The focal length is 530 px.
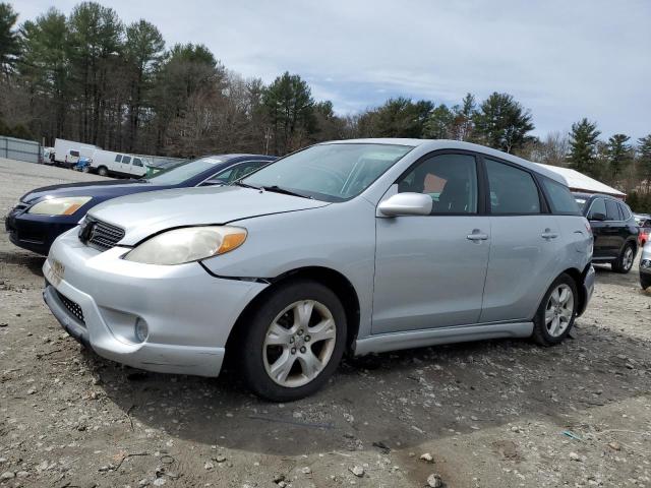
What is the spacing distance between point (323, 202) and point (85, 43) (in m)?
62.9

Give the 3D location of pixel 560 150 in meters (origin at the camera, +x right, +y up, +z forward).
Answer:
(33.61, 13.28, 75.44)

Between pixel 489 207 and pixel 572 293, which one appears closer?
pixel 489 207

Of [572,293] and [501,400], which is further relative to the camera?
[572,293]

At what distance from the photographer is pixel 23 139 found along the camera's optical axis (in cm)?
4347

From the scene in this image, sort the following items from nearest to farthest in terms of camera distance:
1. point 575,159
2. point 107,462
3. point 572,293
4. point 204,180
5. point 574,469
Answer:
point 107,462
point 574,469
point 572,293
point 204,180
point 575,159

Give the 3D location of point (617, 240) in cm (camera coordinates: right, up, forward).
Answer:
(647, 8, 1169)

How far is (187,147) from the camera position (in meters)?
51.4

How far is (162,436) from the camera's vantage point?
2.63 meters

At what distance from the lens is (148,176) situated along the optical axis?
23.4 ft

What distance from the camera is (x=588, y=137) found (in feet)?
229

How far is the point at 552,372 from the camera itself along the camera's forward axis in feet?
14.2

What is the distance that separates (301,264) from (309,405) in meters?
0.85

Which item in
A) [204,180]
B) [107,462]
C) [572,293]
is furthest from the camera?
[204,180]

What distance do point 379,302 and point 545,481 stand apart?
1317mm

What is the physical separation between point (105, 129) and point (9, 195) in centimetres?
5615

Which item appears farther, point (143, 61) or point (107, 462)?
point (143, 61)

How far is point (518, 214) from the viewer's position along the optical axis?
4422mm

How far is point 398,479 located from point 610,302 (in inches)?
271

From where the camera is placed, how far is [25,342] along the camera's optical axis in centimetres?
357

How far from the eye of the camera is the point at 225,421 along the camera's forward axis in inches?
111

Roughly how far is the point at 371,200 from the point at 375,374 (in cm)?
125

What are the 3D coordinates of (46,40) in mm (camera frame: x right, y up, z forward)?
(-29946, 21873, 56688)
